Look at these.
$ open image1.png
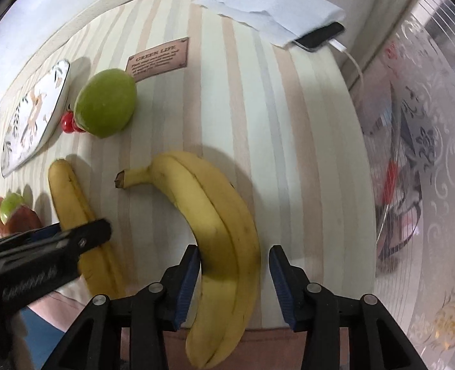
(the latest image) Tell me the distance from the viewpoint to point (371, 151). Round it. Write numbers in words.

forty centimetres

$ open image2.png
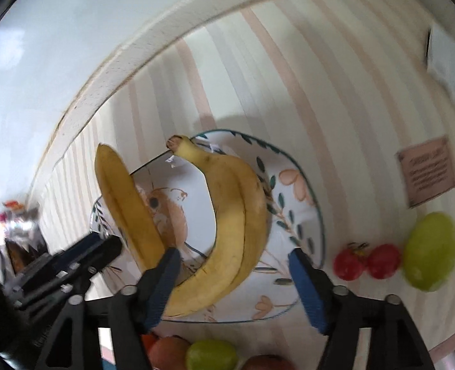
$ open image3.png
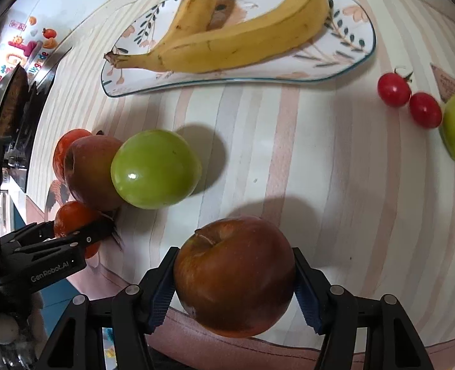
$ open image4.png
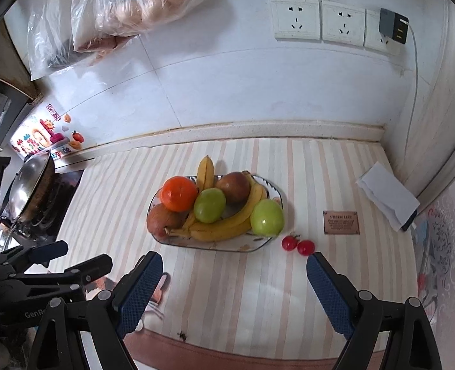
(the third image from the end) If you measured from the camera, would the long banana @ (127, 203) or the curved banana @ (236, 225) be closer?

the curved banana

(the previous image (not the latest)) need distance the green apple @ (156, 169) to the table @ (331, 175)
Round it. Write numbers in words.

eleven centimetres

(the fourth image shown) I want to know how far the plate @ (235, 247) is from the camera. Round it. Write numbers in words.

thirty-three centimetres

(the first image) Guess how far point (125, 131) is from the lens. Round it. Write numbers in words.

fifteen centimetres

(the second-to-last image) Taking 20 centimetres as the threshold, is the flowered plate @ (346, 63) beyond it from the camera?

no

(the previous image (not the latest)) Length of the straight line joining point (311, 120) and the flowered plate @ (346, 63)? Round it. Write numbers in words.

five centimetres

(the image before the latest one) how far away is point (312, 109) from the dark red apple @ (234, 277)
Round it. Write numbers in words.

twelve centimetres

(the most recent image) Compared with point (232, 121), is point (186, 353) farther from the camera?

no

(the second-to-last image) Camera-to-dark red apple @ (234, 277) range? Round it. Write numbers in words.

seven centimetres

